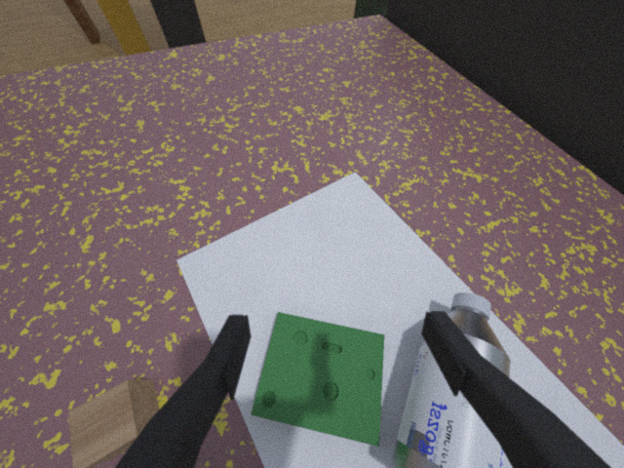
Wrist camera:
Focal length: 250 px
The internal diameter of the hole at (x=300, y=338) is 0.013 metres.
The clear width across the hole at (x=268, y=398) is 0.012 metres.
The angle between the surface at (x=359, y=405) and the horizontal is 0 deg.
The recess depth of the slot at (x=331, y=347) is 0.004 metres.
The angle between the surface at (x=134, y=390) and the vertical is 0 deg.
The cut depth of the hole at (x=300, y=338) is 0.004 metres.
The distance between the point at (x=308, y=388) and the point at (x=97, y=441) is 0.150 metres.
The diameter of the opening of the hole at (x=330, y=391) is 0.014 metres.
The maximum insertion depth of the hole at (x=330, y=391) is 0.005 metres.
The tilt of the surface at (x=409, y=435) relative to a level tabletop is 73 deg.
